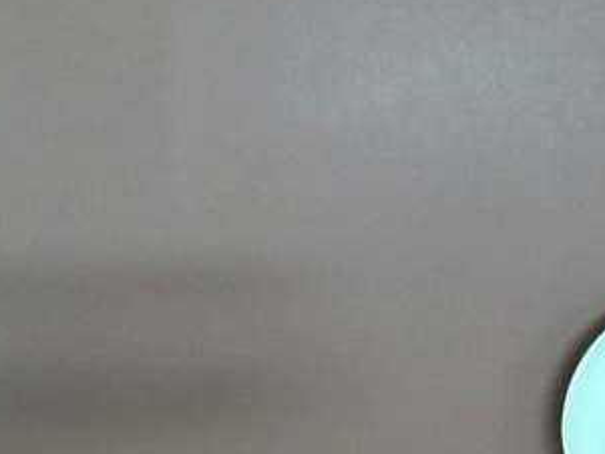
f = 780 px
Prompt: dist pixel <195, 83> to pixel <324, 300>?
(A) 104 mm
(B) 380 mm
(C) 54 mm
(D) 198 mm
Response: (D)

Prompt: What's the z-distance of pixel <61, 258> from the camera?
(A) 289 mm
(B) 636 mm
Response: (B)

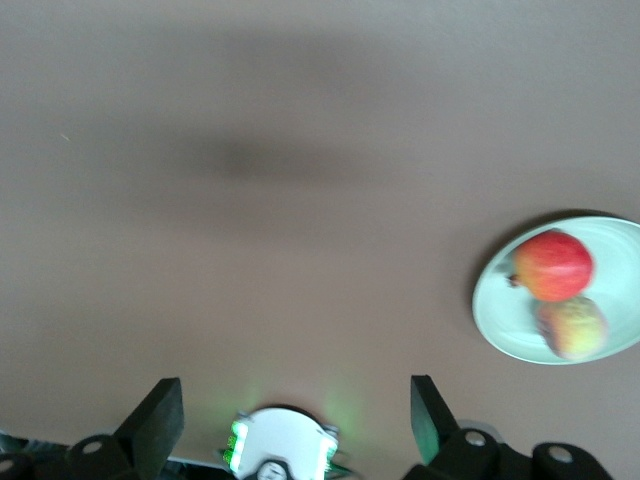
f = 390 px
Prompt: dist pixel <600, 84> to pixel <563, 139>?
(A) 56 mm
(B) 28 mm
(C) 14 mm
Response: (A)

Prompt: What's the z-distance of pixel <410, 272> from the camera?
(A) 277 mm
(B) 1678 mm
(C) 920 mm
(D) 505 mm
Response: (D)

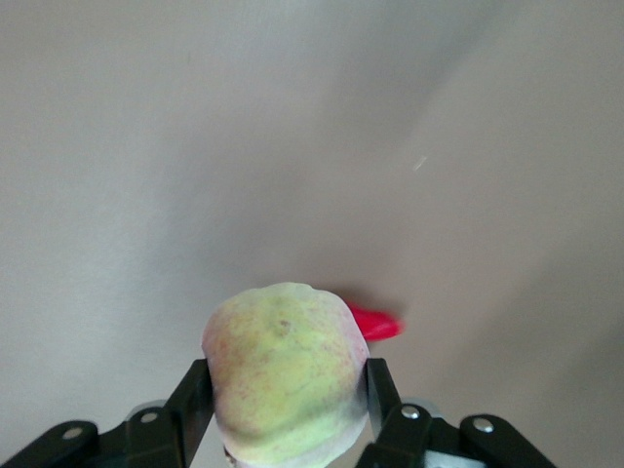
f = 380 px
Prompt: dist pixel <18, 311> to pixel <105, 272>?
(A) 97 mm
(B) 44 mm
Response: (A)

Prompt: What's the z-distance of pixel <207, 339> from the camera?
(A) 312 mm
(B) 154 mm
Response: (B)

